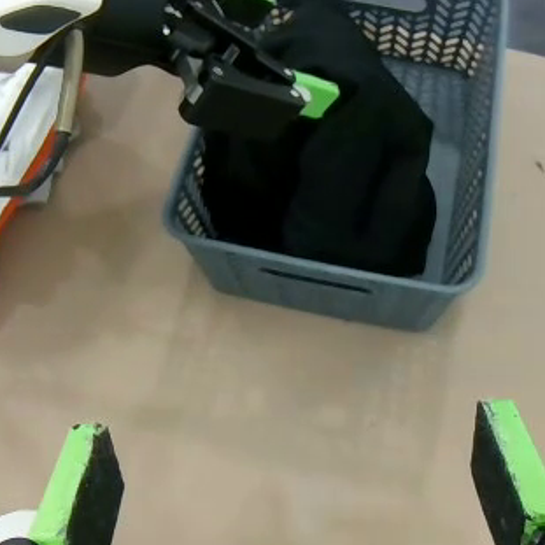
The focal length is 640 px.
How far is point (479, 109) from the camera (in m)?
0.53
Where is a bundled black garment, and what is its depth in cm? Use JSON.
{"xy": [337, 191], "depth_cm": 42.4}
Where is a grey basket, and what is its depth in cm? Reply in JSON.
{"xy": [435, 21], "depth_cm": 57.2}
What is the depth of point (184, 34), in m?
0.28
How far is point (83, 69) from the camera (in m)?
0.28
